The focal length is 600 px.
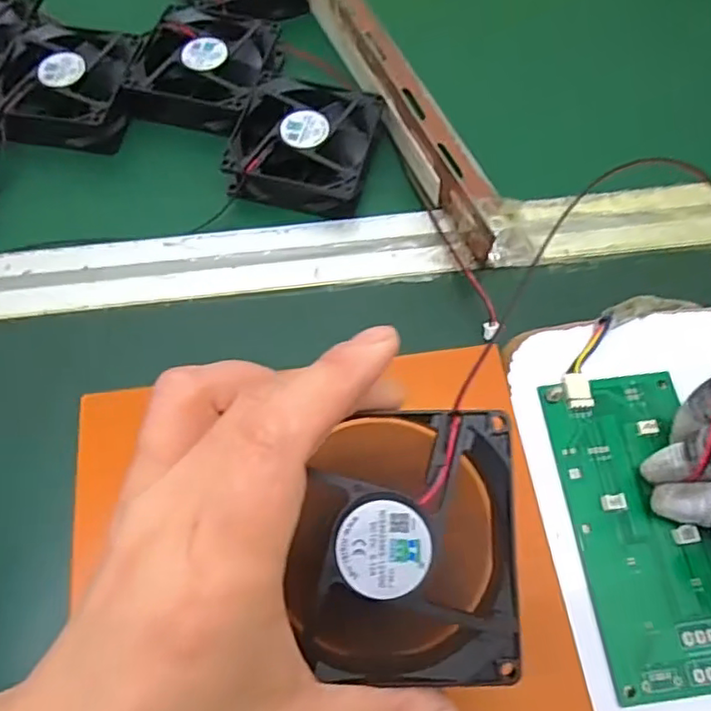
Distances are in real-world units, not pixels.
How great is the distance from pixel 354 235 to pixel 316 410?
0.726 feet

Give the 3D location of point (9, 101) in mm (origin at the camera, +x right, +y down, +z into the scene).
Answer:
(-208, -153, 364)

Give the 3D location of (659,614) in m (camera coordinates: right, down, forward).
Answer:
(0.126, 0.108, 0.251)

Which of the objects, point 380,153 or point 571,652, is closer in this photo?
point 571,652

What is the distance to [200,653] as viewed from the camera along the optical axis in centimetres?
13.6

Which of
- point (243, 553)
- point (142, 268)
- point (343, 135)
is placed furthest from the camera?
point (343, 135)

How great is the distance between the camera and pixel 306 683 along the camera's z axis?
0.158m

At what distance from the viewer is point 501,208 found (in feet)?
1.142

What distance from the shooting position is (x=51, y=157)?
0.393 meters

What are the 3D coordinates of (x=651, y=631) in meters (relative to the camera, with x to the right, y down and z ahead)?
(0.122, 0.113, 0.248)

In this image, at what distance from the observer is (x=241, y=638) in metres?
0.138

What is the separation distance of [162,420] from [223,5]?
0.352 m

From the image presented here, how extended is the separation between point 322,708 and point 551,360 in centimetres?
19.6

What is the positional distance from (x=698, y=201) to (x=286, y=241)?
0.809 feet

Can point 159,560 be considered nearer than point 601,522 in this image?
Yes

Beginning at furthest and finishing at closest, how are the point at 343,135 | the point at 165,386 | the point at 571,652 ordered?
the point at 343,135, the point at 571,652, the point at 165,386

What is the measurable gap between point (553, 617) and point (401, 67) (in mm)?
343

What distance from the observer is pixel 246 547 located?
137mm

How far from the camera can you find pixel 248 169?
0.348m

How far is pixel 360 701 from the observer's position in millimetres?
168

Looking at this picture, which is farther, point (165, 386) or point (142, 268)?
point (142, 268)

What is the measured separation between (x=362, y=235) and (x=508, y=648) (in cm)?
23.7

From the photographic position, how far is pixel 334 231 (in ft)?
1.157
